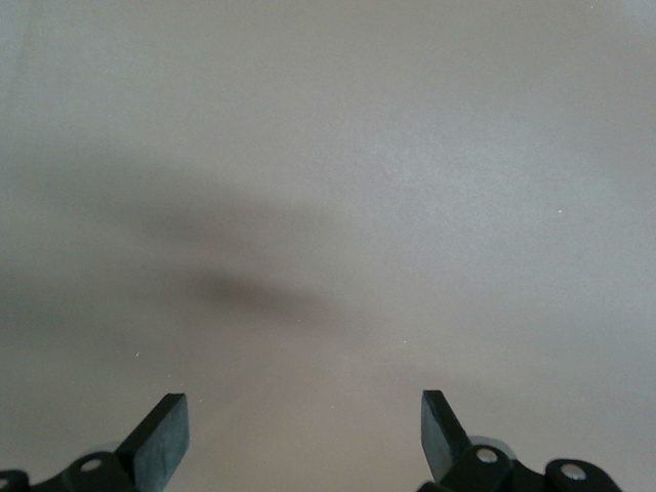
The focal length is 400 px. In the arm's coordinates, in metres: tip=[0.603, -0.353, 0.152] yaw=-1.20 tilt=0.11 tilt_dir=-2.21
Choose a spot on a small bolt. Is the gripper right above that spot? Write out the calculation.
Small bolt: pixel (570, 470)
Where the gripper would land: (307, 292)
Error right in the picture ≈ 0.065 m
Error up in the picture ≈ 0.020 m, ignoring height (the point only appears below the landing spot because of the viewpoint)
Picture right, in the arm's axes = (cos(yaw), sin(yaw)) = (cos(-1.20), sin(-1.20)) = (0.362, -0.932)
Picture up, in the arm's axes = (-sin(yaw), cos(yaw)) = (0.932, 0.362)
Move = error right × picture right + error up × picture up = 0.065 × (0.362, -0.932) + 0.020 × (0.932, 0.362) = (0.042, -0.053) m
Target = tip + move = (0.603, -0.353) + (0.042, -0.053) = (0.645, -0.406) m
Distance to move = √(0.042² + (-0.053)²) = 0.068 m
Lined up (within 0.02 m)? 0.068 ≥ 0.02, so no
